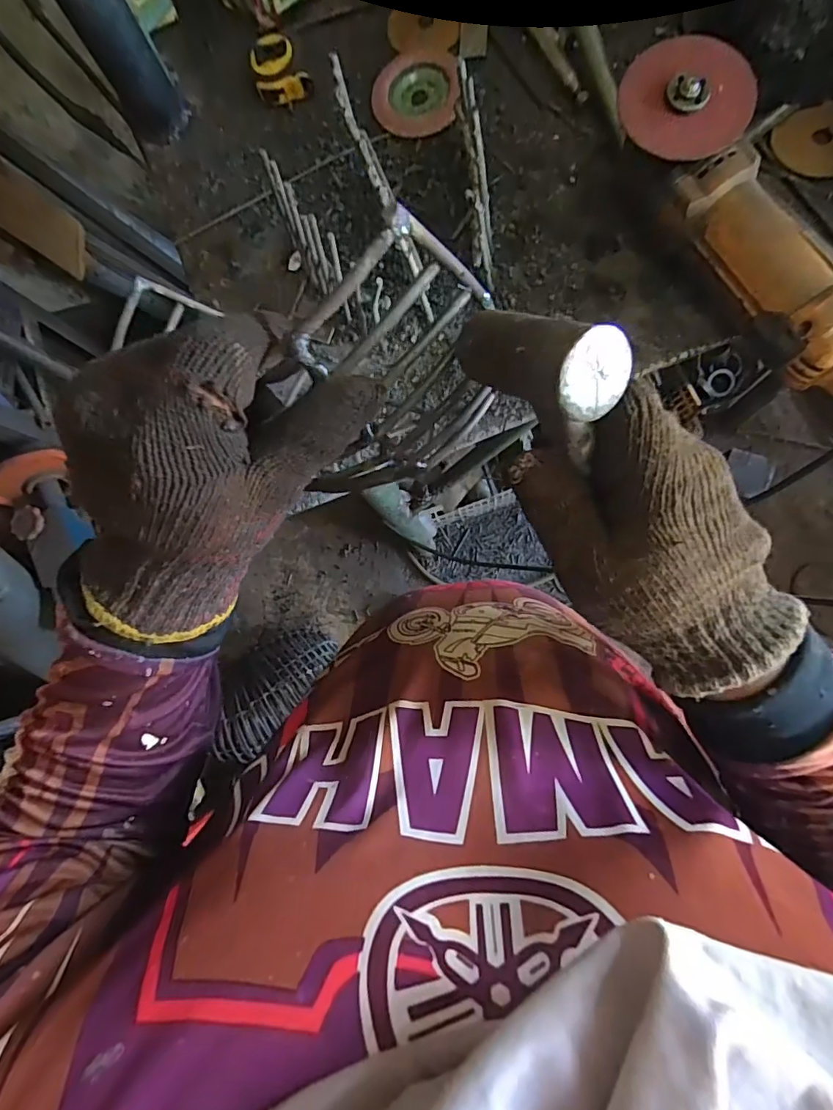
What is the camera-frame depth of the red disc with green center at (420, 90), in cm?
49.2
